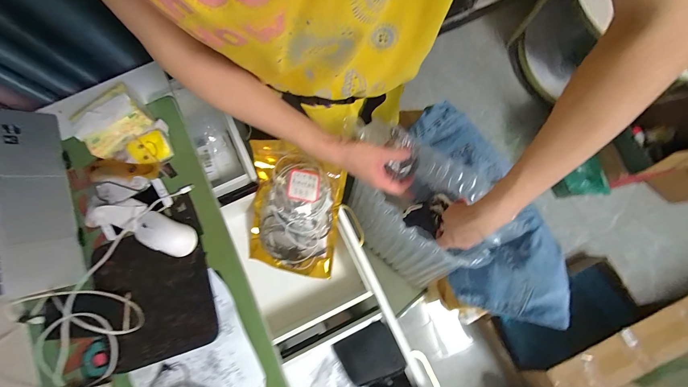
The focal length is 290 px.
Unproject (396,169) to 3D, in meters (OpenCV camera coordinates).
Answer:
(0.077, -0.036, 0.431)

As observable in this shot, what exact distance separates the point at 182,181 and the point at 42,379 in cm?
41.9

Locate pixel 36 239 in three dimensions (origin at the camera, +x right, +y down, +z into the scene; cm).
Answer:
(-53.8, 8.0, 50.8)

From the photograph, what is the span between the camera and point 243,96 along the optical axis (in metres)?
0.365

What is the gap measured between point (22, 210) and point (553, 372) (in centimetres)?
133.2

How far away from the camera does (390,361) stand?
56.3 cm

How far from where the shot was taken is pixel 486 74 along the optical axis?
60.56 inches

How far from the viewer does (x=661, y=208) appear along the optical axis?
4.714 feet

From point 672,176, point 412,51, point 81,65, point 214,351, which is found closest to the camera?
point 412,51

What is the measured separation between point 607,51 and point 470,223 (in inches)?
7.67

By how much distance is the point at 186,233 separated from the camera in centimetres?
54.8

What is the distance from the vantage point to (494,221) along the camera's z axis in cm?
33.5

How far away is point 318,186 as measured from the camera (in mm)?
558

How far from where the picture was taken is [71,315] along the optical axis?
1.419 feet

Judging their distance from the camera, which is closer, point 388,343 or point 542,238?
point 542,238

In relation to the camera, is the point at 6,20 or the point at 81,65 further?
the point at 81,65

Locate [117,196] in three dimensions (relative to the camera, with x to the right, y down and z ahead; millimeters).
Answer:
(-434, 6, 556)

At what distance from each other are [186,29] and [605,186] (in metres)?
1.375

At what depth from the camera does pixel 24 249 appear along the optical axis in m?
0.492

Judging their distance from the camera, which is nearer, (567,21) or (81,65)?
(81,65)

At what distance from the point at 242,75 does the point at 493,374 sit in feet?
4.731

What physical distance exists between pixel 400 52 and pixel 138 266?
0.576 metres

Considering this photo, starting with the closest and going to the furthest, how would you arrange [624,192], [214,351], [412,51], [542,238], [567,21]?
[412,51]
[542,238]
[214,351]
[567,21]
[624,192]
